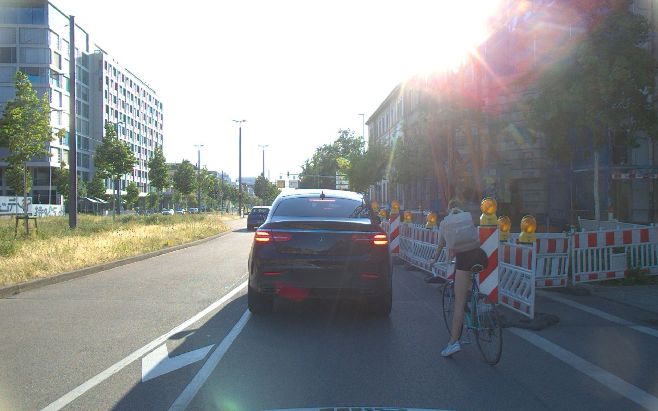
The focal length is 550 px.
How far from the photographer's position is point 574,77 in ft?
41.8

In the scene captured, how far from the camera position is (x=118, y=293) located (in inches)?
374

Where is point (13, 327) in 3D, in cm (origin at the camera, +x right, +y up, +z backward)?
(-390, -145, -672)

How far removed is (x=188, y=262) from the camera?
1430 cm

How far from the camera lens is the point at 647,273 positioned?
10729 mm

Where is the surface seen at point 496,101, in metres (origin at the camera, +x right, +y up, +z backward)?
(5.03, 2.99, -17.16)

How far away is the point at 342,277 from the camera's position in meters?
6.95

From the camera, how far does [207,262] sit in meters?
14.4

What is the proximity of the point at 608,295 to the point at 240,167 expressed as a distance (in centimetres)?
6610

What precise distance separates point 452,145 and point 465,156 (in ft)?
5.80

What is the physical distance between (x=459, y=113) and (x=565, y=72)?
349 centimetres

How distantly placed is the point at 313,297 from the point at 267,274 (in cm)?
72

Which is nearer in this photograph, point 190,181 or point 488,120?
point 488,120

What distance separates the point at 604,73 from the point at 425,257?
18.5ft

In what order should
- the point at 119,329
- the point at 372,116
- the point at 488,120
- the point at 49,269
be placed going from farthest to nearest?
the point at 372,116
the point at 488,120
the point at 49,269
the point at 119,329

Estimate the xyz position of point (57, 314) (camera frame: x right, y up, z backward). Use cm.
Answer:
(-384, -148, -767)

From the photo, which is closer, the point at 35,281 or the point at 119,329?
the point at 119,329

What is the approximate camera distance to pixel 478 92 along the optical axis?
1549 centimetres

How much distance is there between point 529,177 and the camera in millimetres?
16218

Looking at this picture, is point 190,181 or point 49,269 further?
point 190,181

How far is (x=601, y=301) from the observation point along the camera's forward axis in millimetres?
9398

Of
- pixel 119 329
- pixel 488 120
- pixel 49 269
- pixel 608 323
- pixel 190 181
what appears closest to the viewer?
pixel 119 329

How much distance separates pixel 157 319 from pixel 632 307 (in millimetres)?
7248
